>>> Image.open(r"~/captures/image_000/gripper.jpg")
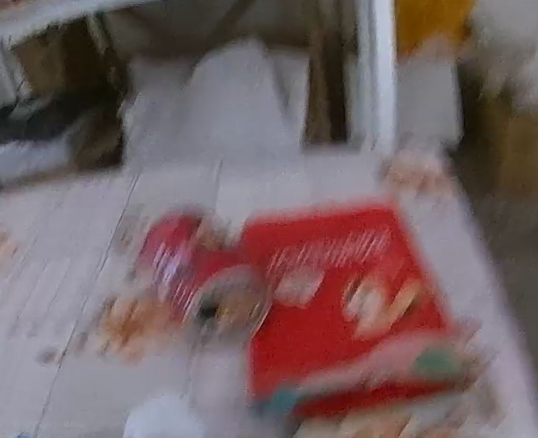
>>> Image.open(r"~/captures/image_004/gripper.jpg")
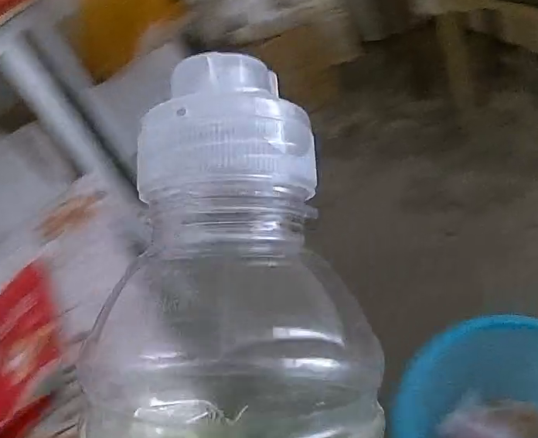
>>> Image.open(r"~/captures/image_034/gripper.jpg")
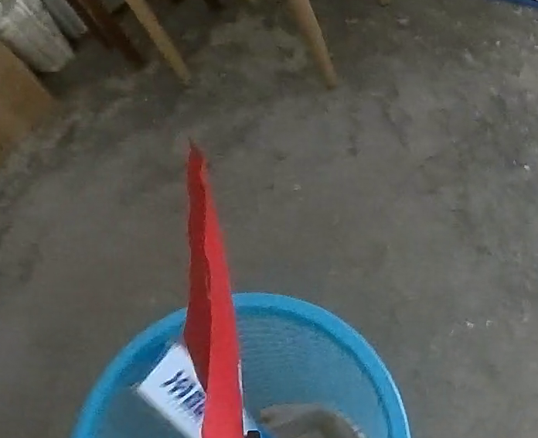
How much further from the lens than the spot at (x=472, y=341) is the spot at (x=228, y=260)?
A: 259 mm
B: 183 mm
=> B
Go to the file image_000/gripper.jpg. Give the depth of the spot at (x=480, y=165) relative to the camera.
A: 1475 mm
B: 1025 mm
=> A
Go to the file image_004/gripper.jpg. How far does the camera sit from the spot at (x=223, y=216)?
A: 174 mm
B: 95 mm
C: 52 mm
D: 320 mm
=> B
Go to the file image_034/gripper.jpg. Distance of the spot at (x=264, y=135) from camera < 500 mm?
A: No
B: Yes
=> A
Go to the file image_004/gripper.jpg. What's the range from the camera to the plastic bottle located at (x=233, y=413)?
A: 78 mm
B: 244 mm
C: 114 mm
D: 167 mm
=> A
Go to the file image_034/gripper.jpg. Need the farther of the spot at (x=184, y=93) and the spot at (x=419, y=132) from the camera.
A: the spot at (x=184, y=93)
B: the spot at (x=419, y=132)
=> A
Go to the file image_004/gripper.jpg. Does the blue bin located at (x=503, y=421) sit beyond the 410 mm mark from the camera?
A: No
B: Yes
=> B
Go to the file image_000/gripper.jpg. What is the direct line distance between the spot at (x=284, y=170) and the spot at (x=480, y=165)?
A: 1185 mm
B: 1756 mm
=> A
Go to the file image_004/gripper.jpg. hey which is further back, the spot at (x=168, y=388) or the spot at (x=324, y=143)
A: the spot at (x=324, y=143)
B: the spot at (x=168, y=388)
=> A
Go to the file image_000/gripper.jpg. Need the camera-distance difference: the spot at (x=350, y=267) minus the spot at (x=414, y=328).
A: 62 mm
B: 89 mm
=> A
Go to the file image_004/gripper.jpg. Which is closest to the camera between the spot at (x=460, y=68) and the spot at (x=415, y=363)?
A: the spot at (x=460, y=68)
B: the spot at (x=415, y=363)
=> B
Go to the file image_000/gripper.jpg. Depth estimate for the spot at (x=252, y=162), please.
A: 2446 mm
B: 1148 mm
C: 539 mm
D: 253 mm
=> C
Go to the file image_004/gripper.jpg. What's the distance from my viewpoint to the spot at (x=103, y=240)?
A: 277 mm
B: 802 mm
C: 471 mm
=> C
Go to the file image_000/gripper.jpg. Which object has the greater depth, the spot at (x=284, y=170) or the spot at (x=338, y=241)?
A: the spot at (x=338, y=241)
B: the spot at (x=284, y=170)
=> B
